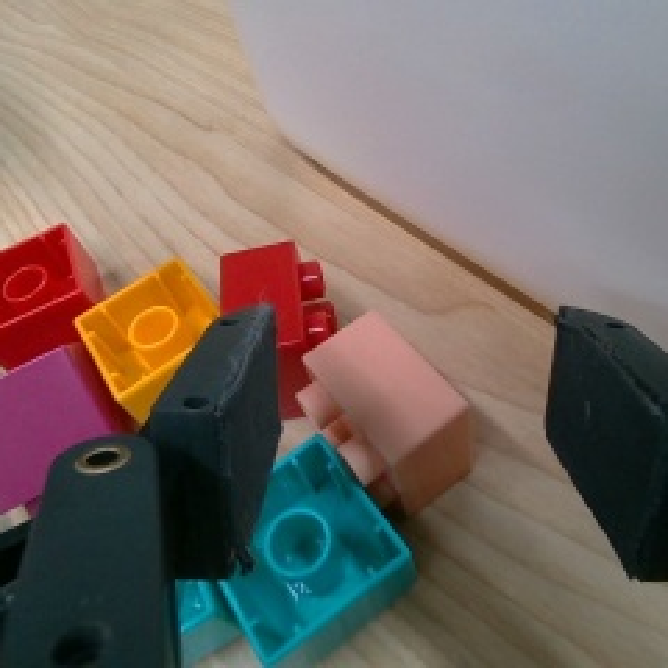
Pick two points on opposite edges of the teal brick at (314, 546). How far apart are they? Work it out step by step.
Actual size ≈ 3.2 cm
Opposite edges: (233, 608), (375, 501)
Apparent size = sqrt((375 - 233)^2 + (608 - 501)^2) = 178 px
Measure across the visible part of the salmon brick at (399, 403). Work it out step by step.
Actual size ≈ 2.4 cm
Opposite edges: (342, 450), (435, 375)
Apparent size = sqrt((435 - 342)^2 + (450 - 375)^2) = 119 px
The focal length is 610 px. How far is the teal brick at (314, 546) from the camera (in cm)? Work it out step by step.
Depth = focal length * actual size / apparent size = 610 * 3.2 / 178 = 11.0 cm
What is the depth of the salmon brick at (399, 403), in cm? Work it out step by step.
Depth = focal length * actual size / apparent size = 610 * 2.4 / 119 = 12.3 cm
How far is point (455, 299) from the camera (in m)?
0.169
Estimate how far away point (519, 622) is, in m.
0.120
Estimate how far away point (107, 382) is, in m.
0.152
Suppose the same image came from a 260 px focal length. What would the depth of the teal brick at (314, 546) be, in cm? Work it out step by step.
Depth = focal length * actual size / apparent size = 260 * 3.2 / 178 = 4.7 cm
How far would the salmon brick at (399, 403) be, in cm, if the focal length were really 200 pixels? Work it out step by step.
Depth = focal length * actual size / apparent size = 200 * 2.4 / 119 = 4.0 cm
